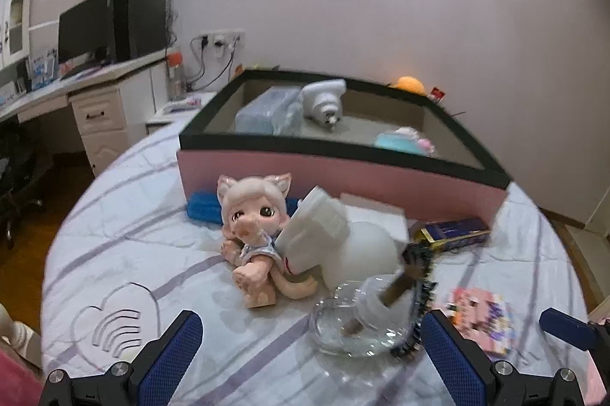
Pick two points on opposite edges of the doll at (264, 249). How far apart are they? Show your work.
Real span ≈ 6.8 cm
Opposite edges: (247, 177), (275, 294)
Span in pixels = √((275 − 247)² + (294 − 177)²) = 120 px
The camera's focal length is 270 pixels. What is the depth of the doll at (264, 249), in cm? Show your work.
Distance = focal length × real span / span in pixels = 270 × 6.8 / 120 = 15.3 cm
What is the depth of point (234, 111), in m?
0.297
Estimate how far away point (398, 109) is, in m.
0.353
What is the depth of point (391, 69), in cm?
109.4
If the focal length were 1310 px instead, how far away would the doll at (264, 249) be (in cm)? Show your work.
Distance = focal length × real span / span in pixels = 1310 × 6.8 / 120 = 74.2 cm
